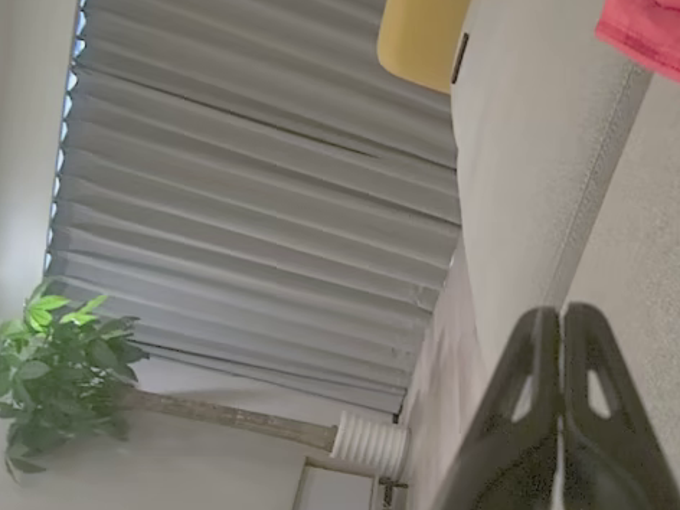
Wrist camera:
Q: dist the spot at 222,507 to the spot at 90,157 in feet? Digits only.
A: 6.4
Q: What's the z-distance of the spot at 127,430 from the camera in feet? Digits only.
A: 12.9
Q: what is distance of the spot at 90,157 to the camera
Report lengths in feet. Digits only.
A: 13.8
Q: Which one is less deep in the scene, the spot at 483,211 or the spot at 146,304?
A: spot at 483,211
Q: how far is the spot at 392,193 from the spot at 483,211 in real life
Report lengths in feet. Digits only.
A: 10.1
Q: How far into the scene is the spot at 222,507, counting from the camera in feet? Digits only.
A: 11.6
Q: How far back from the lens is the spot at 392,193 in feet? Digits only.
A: 13.2
